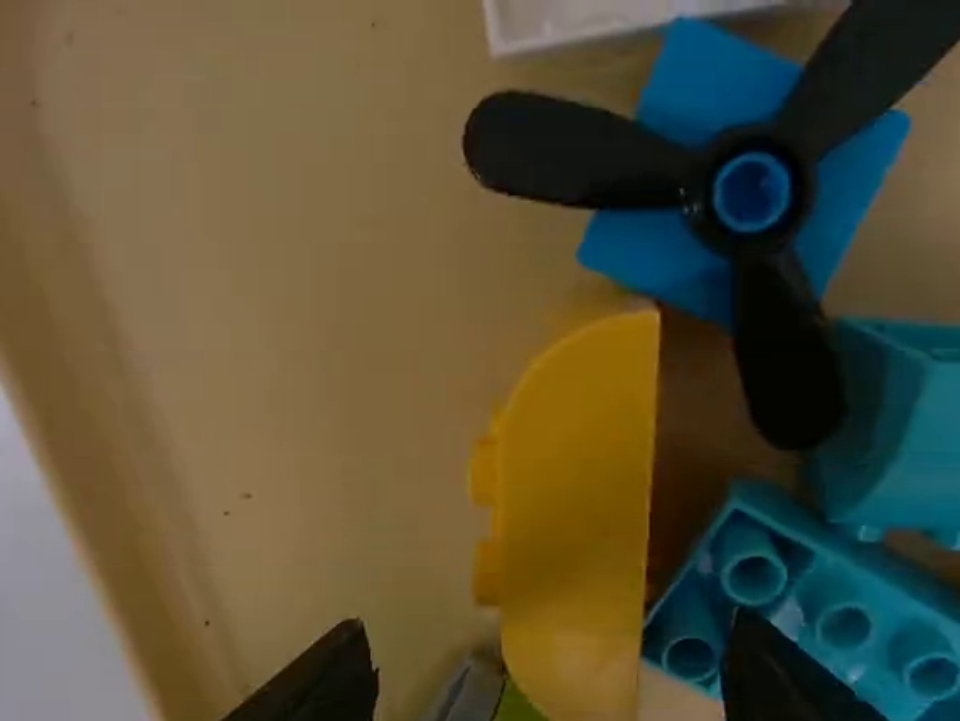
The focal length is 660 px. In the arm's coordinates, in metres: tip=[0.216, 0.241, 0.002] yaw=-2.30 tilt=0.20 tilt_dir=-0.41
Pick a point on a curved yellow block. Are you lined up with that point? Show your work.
Curved yellow block: pixel (578, 524)
Spot straight below the gripper: (546, 649)
Gap right in the picture ≈ 0.005 m
Gap up in the picture ≈ 0.022 m
Picture right, in the arm's axes = (cos(yaw), sin(yaw)) = (cos(-2.30), sin(-2.30)) = (-0.666, -0.746)
Picture up, in the arm's axes = (-sin(yaw), cos(yaw)) = (0.746, -0.666)
Move = gap right × picture right + gap up × picture up = 0.005 × (-0.666, -0.746) + 0.022 × (0.746, -0.666) = (0.013, -0.018) m
Target = tip + move = (0.216, 0.241) + (0.013, -0.018) = (0.229, 0.223) m
Distance to move = √(0.013² + (-0.018)²) = 0.022 m
Lined up (within 0.02 m)? 0.022 ≥ 0.02, so no
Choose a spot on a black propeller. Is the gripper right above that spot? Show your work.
Black propeller: pixel (768, 186)
Spot straight below the gripper: (546, 649)
Gap right in the picture ≈ 0.026 m
Gap up in the picture ≈ 0.064 m
Picture right, in the arm's axes = (cos(yaw), sin(yaw)) = (cos(-2.30), sin(-2.30)) = (-0.666, -0.746)
Picture up, in the arm's axes = (-sin(yaw), cos(yaw)) = (0.746, -0.666)
Move = gap right × picture right + gap up × picture up = 0.026 × (-0.666, -0.746) + 0.064 × (0.746, -0.666) = (0.030, -0.062) m
Target = tip + move = (0.216, 0.241) + (0.030, -0.062) = (0.246, 0.179) m
Distance to move = √(0.030² + (-0.062)²) = 0.069 m
Lined up (within 0.02 m)? 0.069 ≥ 0.02, so no
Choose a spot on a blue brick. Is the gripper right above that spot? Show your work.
Blue brick: pixel (849, 625)
Spot straight below the gripper: (546, 649)
Gap right in the picture ≈ 0.047 m
Gap up in the picture ≈ -0.001 m
Picture right, in the arm's axes = (cos(yaw), sin(yaw)) = (cos(-2.30), sin(-2.30)) = (-0.666, -0.746)
Picture up, in the arm's axes = (-sin(yaw), cos(yaw)) = (0.746, -0.666)
Move = gap right × picture right + gap up × picture up = 0.047 × (-0.666, -0.746) + (-0.001) × (0.746, -0.666) = (-0.032, -0.034) m
Target = tip + move = (0.216, 0.241) + (-0.032, -0.034) = (0.184, 0.207) m
Distance to move = √((-0.032)² + (-0.034)²) = 0.047 m
Lined up (within 0.02 m)? 0.047 ≥ 0.02, so no
